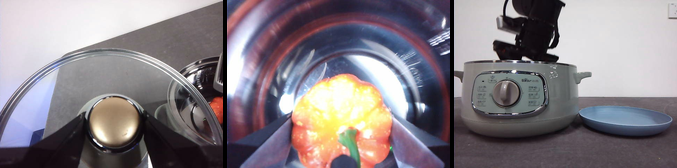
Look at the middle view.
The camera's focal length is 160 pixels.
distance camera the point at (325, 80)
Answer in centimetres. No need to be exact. 11 cm
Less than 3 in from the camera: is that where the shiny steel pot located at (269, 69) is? no
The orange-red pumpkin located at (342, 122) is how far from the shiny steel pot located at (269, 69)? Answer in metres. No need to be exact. 0.09 m
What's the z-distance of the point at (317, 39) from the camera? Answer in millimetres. 163 mm
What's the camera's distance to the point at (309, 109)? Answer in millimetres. 104 mm
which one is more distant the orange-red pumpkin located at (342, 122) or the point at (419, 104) the point at (419, 104)
